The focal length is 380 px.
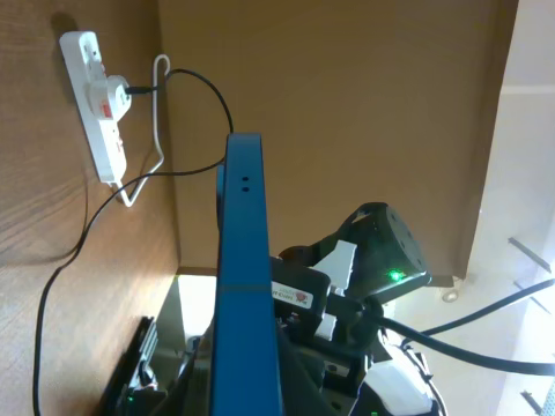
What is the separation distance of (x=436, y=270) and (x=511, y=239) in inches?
73.80

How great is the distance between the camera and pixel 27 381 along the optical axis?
0.36 metres

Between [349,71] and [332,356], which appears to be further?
[349,71]

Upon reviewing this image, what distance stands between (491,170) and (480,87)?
1689 mm

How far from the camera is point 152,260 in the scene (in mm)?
782

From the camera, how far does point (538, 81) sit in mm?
2025

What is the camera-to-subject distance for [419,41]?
2.795ft

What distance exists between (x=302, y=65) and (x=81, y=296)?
670 millimetres

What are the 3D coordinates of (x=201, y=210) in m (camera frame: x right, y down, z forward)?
(-0.204, 0.008, 0.993)

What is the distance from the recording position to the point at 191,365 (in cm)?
6.9

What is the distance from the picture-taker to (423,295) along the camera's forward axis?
9.104 ft

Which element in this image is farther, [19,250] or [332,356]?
[19,250]

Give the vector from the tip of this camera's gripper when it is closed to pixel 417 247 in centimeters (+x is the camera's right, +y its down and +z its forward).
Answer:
(11.4, -0.4, 19.8)

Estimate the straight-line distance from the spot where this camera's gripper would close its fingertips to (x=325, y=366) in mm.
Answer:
161

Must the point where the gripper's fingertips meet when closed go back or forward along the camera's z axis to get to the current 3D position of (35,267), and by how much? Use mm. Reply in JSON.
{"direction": "forward", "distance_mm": 282}

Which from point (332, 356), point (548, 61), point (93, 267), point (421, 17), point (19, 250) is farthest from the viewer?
point (548, 61)

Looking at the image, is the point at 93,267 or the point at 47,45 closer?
the point at 47,45

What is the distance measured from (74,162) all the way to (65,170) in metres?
0.03

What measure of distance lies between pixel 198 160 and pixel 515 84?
1.87 meters

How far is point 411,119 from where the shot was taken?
908 mm

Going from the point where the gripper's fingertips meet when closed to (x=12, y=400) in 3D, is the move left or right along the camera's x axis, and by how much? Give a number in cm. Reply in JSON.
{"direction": "left", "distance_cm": 24.7}

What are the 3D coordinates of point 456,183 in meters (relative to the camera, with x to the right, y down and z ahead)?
(0.439, -0.062, 0.962)

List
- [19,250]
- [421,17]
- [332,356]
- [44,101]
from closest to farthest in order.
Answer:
[332,356]
[19,250]
[44,101]
[421,17]

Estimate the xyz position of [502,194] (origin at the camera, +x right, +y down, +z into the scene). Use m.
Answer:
(1.384, -0.082, 2.423)

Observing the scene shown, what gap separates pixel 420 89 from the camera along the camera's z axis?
885mm

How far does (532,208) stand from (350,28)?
218.4cm

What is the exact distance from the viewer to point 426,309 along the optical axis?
2846mm
